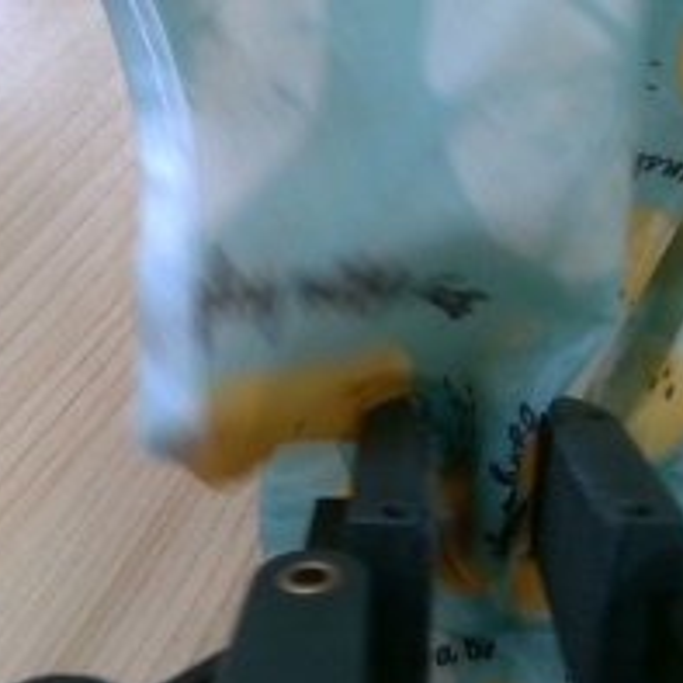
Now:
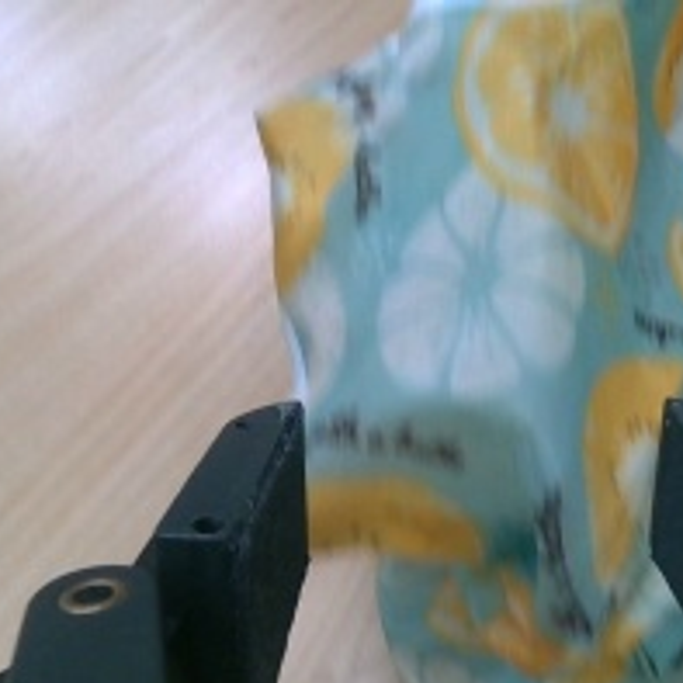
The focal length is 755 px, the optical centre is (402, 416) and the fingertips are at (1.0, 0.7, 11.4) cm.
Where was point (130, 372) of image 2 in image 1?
out of view
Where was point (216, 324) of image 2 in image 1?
[71, 162]
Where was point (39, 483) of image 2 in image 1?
out of view
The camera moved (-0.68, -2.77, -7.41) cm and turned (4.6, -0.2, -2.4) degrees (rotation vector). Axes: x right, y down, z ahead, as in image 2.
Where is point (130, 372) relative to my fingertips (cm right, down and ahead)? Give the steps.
Match in image 1: out of view, so can't triangulate
Estimated depth ≈ 27.3 cm
Right of the camera = (x - centre x) × depth / focal length = (130 - 402) × 27.3 / 755 = -9.8 cm
Down from the camera = (y - centre y) × depth / focal length = (372 - 416) × 27.3 / 755 = -1.6 cm
Offset = (right, down, depth) - fingertips = (-9.8, -1.6, 27.3) - (1.0, 0.7, 11.4) = (-10.8, -2.3, 15.9) cm
Is that point where the fingertips would close? no
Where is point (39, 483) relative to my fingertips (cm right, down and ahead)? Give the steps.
Match in image 1: out of view, so can't triangulate
Estimated depth ≈ 25.3 cm
Right of the camera = (x - centre x) × depth / focal length = (39 - 402) × 25.3 / 755 = -12.2 cm
Down from the camera = (y - centre y) × depth / focal length = (483 - 416) × 25.3 / 755 = 2.2 cm
Offset = (right, down, depth) - fingertips = (-12.2, 2.2, 25.3) - (1.0, 0.7, 11.4) = (-13.2, 1.5, 13.9) cm
Is that point where the fingertips would close? no
